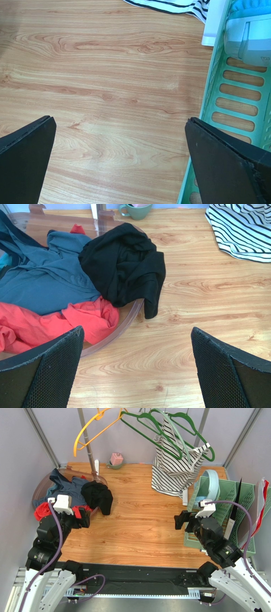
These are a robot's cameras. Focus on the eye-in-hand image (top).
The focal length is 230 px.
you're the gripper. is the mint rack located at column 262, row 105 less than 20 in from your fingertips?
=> Yes.
